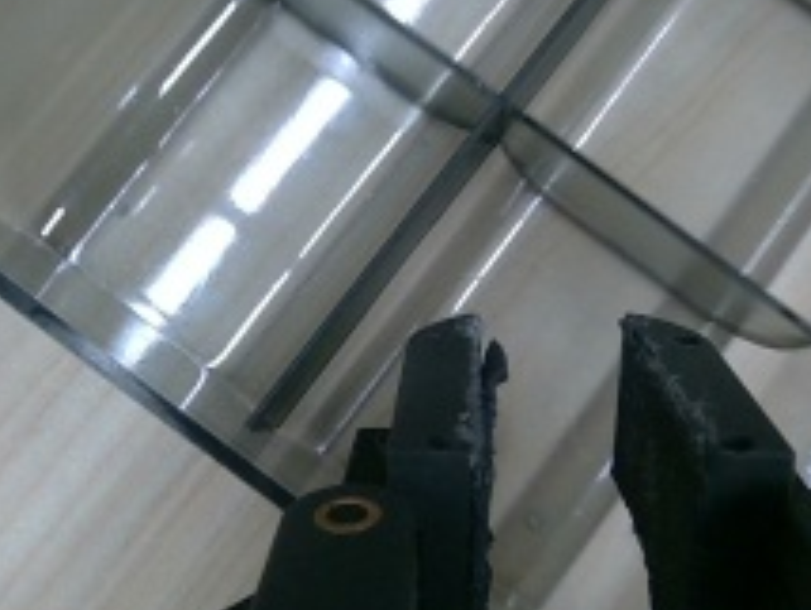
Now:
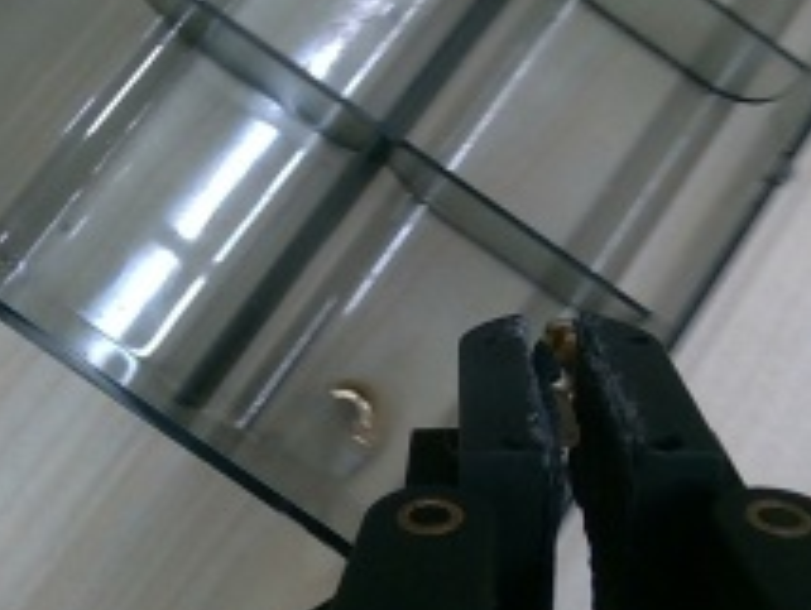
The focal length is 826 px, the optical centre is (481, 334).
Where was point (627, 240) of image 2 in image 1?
[781, 239]
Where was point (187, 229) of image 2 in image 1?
[263, 214]
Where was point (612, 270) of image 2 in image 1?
[763, 274]
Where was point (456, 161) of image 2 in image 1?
[582, 139]
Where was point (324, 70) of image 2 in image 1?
[427, 30]
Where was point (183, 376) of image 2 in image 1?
[258, 390]
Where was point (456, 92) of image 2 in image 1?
[580, 60]
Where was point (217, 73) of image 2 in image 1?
[301, 34]
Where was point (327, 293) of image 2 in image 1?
[425, 297]
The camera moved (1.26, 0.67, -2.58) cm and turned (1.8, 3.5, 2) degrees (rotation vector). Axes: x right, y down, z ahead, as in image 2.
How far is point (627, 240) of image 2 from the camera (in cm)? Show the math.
In image 1: (781, 239)
Lens distortion: small
With the camera's turn undone = (781, 239) rotated by (-1.8, -3.5, -2) degrees = (721, 258)
Shift in x = 721 - 627 = 94 px
Pixels from centre = 721 - 481 = 240 px
Depth = (focal length × move right - pixels from centre × move ahead) / shift = (826 × 1.26 - 240 × (-2.58)) / 94 = (1040.76 - (-619.2)) / 94 = 1659.96 / 94 = 17.7 cm
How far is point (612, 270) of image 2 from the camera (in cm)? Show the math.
In image 1: (763, 274)
Lens distortion: small
With the camera's turn undone = (763, 274) rotated by (-1.8, -3.5, -2) degrees = (706, 292)
Shift in x = 706 - 612 = 94 px
Pixels from centre = 706 - 481 = 225 px
Depth = (focal length × move right - pixels from centre × move ahead) / shift = (826 × 1.26 - 225 × (-2.58)) / 94 = (1040.76 - (-580.5)) / 94 = 1621.26 / 94 = 17.2 cm
